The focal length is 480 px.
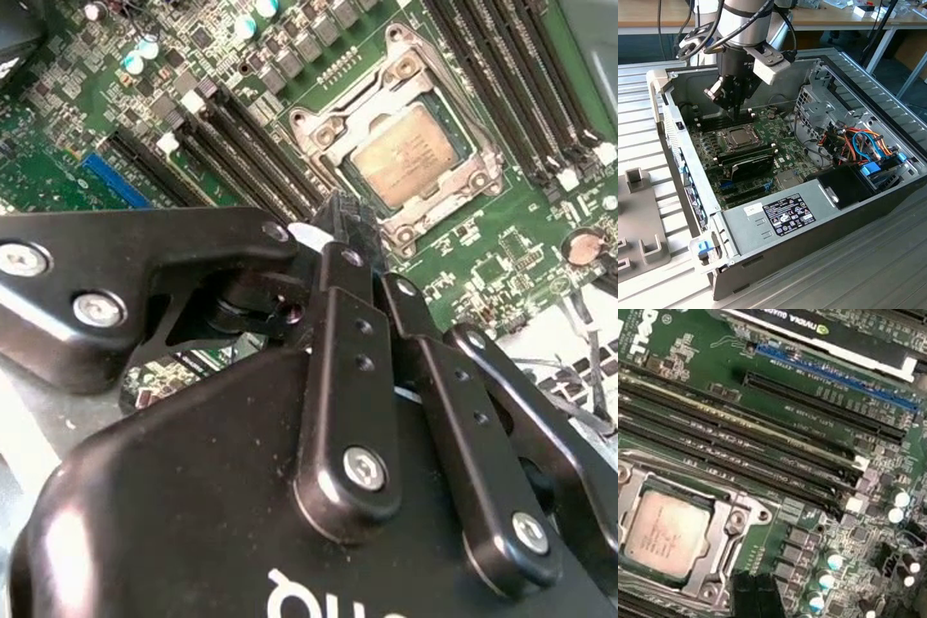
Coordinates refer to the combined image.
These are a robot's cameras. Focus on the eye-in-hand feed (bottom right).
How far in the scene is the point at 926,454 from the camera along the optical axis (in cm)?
27.5

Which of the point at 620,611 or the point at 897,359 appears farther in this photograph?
the point at 620,611

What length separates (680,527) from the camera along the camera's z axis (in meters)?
0.270

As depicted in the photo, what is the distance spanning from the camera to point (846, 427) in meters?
0.270

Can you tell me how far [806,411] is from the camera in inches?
10.56

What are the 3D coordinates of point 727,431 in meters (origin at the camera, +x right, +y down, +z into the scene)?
(-0.025, -0.018, 0.265)

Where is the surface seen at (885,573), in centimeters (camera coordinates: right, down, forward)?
(6.2, 6.0, 27.7)

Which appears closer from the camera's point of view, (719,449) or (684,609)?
(719,449)

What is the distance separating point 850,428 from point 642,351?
12.3cm

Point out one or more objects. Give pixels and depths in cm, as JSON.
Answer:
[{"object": "flat square silver cpu", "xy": [673, 531], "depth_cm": 27.0}]

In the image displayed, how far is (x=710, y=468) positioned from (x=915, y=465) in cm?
11.4

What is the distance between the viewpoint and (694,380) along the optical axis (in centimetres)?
26.4

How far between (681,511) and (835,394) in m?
0.108

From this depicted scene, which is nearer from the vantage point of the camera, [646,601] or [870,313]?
[870,313]

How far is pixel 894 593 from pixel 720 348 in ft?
0.563

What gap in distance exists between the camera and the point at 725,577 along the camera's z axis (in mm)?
280

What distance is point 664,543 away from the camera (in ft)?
0.891

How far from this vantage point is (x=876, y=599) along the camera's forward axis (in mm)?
290
